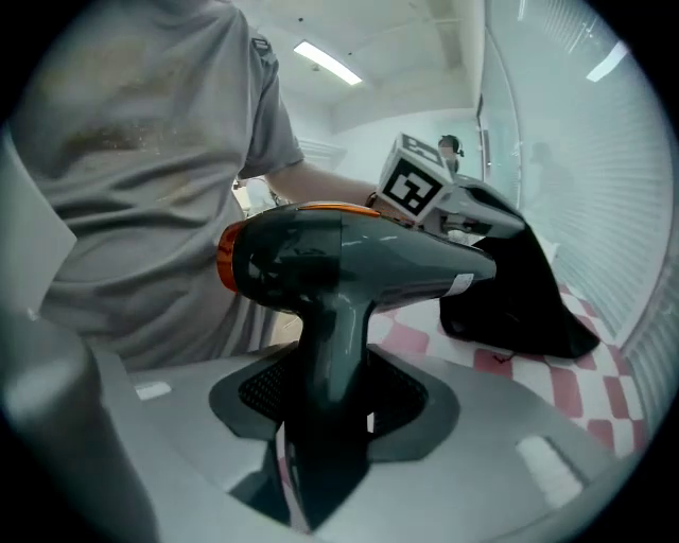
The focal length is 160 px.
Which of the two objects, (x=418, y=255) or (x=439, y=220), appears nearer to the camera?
(x=418, y=255)

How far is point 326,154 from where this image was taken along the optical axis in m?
3.159

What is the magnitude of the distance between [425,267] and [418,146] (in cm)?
13.9

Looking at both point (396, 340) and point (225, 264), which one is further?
point (396, 340)

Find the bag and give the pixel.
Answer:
(525,298)

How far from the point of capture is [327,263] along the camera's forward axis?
88 millimetres

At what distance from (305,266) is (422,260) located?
0.075 m

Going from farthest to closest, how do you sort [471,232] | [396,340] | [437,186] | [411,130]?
[411,130]
[396,340]
[471,232]
[437,186]

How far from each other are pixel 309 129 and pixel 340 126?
738mm

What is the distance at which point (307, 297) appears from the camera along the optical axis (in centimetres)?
9.1

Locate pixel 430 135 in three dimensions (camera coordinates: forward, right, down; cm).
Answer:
(210.6, 163.5, -232.4)

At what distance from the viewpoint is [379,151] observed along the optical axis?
2.783 meters

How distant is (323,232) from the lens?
9.1cm

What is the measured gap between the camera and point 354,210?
100 mm

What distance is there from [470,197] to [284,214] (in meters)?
0.210

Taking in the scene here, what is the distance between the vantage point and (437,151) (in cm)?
14.8

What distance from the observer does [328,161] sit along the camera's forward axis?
11.598ft

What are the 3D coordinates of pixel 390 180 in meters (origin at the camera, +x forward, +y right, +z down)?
(0.157, 0.058, -0.094)
